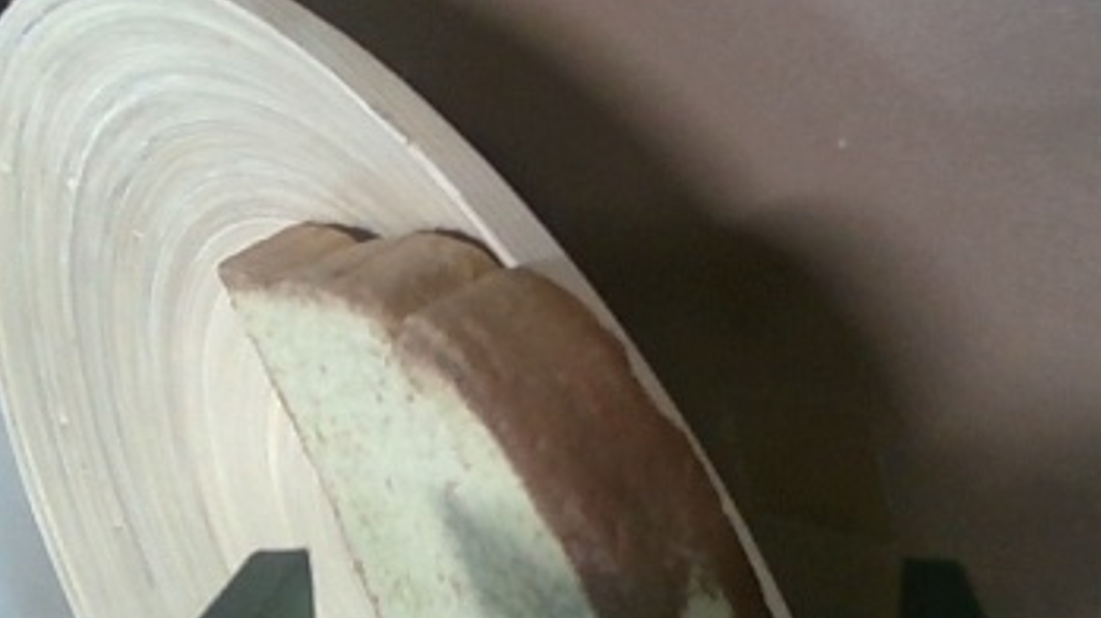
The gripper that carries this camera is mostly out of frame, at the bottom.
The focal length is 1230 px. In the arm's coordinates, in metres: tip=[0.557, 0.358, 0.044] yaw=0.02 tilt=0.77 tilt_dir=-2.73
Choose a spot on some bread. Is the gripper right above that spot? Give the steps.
Bread: at (531, 572)
Where the gripper would land: (615, 609)
Error right in the picture ≈ -0.005 m
Error up in the picture ≈ 0.011 m
Picture right, in the arm's axes = (cos(yaw), sin(yaw)) = (cos(0.02), sin(0.02)) = (1.000, 0.020)
Picture up, in the arm's axes = (-sin(yaw), cos(yaw)) = (-0.020, 1.000)
Move = error right × picture right + error up × picture up = -0.005 × (1.000, 0.020) + 0.011 × (-0.020, 1.000) = (-0.005, 0.011) m
New position = tip + move = (0.557, 0.358) + (-0.005, 0.011) = (0.552, 0.369) m
Distance to move = √((-0.005)² + 0.011²) = 0.012 m
Lined up (within 0.02 m)? 0.012 < 0.02, so yes
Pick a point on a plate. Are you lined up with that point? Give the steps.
Plate: at (121, 225)
Where the gripper would land: (615, 609)
Error right in the picture ≈ -0.187 m
Error up in the picture ≈ -0.005 m (as if seen from straight overhead; perspective puts the point's pixel above the landing spot)
Picture right, in the arm's axes = (cos(yaw), sin(yaw)) = (cos(0.02), sin(0.02)) = (1.000, 0.020)
Picture up, in the arm's axes = (-sin(yaw), cos(yaw)) = (-0.020, 1.000)
Move = error right × picture right + error up × picture up = -0.187 × (1.000, 0.020) + (-0.005) × (-0.020, 1.000) = (-0.187, -0.009) m
New position = tip + move = (0.557, 0.358) + (-0.187, -0.009) = (0.370, 0.349) m
Distance to move = √((-0.187)² + (-0.009)²) = 0.187 m
Lined up (within 0.02 m)? 0.187 ≥ 0.02, so no
